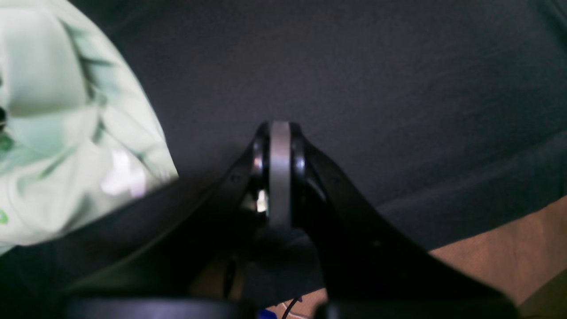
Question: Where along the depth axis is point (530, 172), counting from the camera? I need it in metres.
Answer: Approximately 0.210 metres.

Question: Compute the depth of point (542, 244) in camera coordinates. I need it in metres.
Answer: Approximately 0.889 metres.

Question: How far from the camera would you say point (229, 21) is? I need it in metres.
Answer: Approximately 0.192 metres.

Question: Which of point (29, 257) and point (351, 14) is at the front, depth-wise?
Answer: Point (351, 14).

